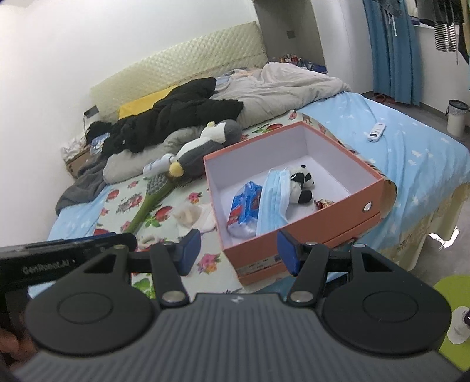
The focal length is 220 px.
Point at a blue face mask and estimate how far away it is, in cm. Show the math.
Position in the image: (276, 187)
Edges: (259, 202), (288, 204)
Apparent size = √((288 - 259)² + (204 - 202)²) = 29 px
Actual size ≈ 6.5 cm
Distance = focal length · actual size / apparent size = 220 · 6.5 / 29 = 49.3 cm
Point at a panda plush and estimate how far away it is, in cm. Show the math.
Position in the image: (301, 178)
Edges: (301, 165), (301, 204)
Apparent size = 204 - 165 = 39 px
Actual size ≈ 9.7 cm
Distance = focal length · actual size / apparent size = 220 · 9.7 / 39 = 54.7 cm
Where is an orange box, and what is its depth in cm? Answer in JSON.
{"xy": [345, 181], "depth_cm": 48.4}
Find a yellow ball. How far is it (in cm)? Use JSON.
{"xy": [176, 171], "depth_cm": 67.3}
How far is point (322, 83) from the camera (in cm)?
105.8
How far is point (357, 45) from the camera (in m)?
1.76
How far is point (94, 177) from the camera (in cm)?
100.2
